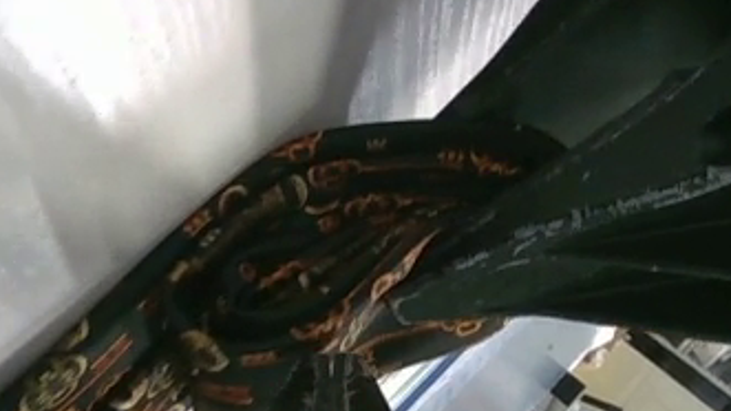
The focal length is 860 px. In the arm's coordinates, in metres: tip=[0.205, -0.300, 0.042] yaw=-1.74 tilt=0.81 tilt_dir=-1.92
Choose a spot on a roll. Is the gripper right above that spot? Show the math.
Roll: at (310, 253)
Going straight down, the gripper lands at: (268, 316)
Gap right in the picture ≈ 0.015 m
Gap up in the picture ≈ 0.000 m
Picture right, in the arm's axes = (cos(yaw), sin(yaw)) = (cos(-1.74), sin(-1.74)) = (-0.168, -0.986)
Picture up, in the arm's axes = (-sin(yaw), cos(yaw)) = (0.986, -0.168)
Move = gap right × picture right + gap up × picture up = 0.015 × (-0.168, -0.986) + 0.000 × (0.986, -0.168) = (-0.003, -0.015) m
Target = tip + move = (0.205, -0.300) + (-0.003, -0.015) = (0.202, -0.315) m
Length of the move = √((-0.003)² + (-0.015)²) = 0.015 m
Lined up (within 0.02 m)? 0.015 < 0.02, so yes
